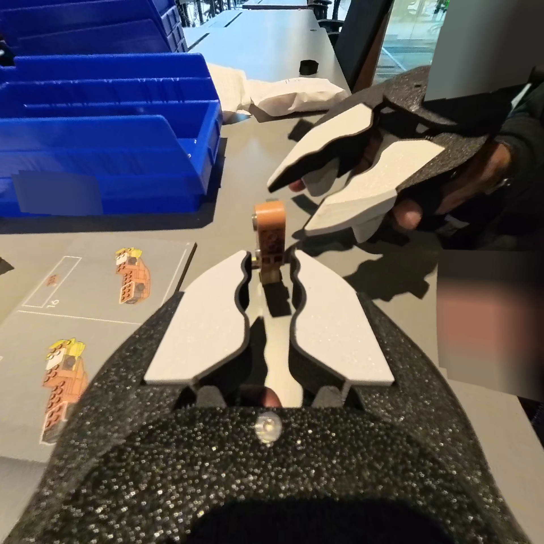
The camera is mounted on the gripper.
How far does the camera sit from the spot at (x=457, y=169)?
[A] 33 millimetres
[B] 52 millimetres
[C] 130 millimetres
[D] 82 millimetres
C

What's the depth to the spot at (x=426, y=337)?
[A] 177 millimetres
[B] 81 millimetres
A

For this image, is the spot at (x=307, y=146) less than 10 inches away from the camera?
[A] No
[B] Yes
B

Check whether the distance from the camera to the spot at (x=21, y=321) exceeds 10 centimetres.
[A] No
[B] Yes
B

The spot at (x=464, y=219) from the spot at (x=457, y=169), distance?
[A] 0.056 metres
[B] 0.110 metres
B

